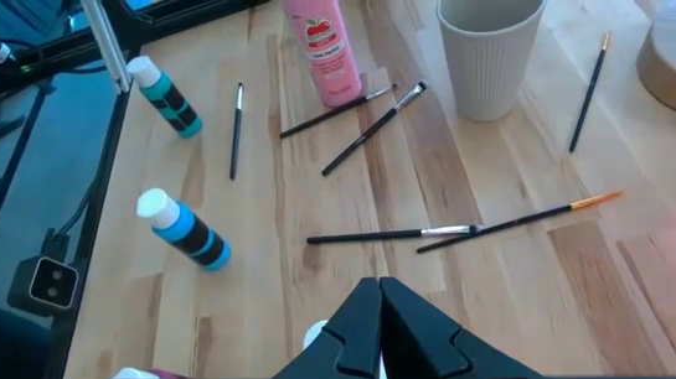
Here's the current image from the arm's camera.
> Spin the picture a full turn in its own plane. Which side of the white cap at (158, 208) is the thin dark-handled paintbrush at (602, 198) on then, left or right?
Right.
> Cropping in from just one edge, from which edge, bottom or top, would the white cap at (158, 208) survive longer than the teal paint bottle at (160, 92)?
Top.
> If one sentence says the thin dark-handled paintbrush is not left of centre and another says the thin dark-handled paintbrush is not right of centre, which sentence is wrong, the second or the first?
The second.
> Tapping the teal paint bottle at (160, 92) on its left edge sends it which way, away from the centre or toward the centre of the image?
Toward the centre.
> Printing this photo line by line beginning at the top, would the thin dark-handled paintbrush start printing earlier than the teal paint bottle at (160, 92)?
No.
